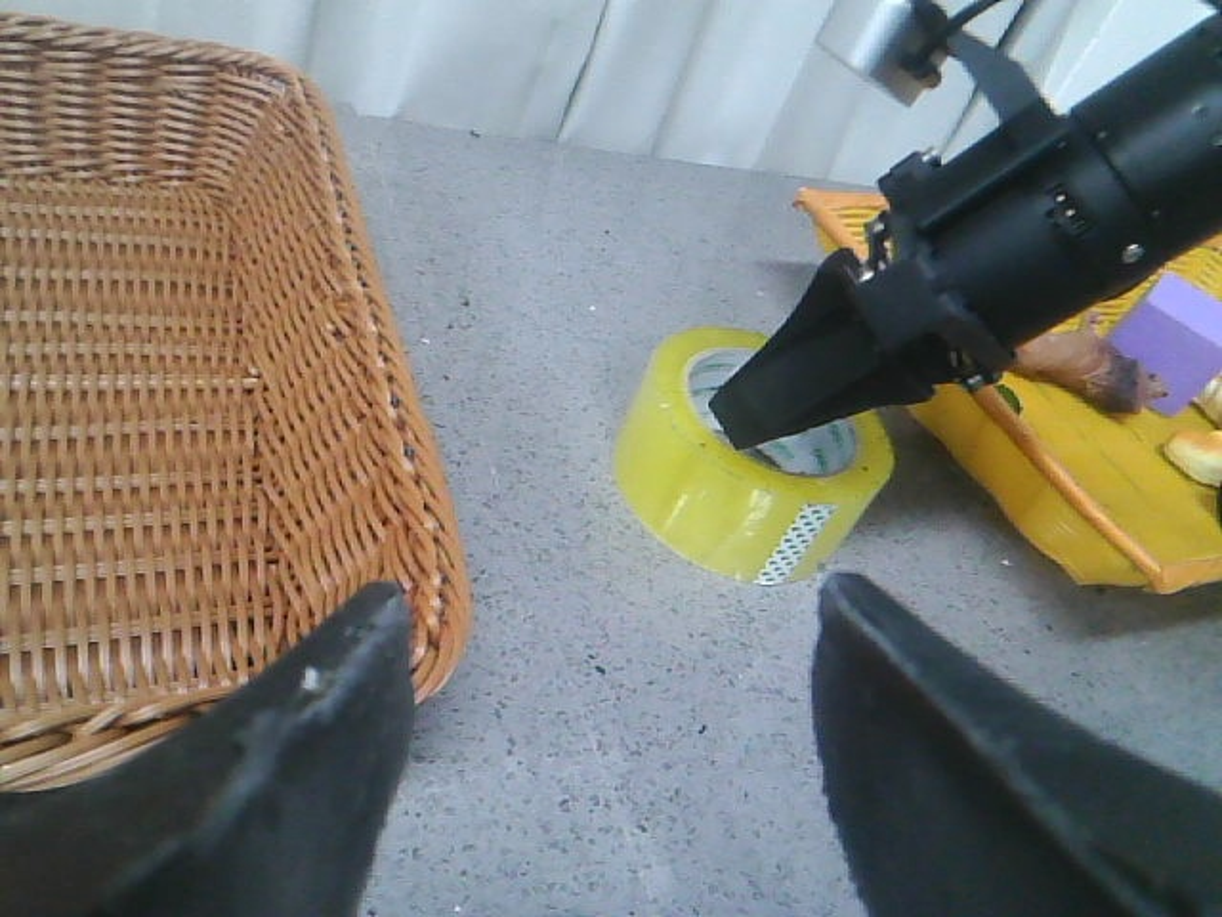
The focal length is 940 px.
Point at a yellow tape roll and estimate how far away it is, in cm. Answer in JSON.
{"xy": [749, 520], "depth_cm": 36.3}
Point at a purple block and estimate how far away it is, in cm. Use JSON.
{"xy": [1169, 333], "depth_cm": 58.0}
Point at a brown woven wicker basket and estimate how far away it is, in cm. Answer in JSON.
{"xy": [218, 457], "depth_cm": 32.0}
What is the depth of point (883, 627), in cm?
9.6
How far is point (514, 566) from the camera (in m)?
0.350
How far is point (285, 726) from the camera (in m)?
0.076
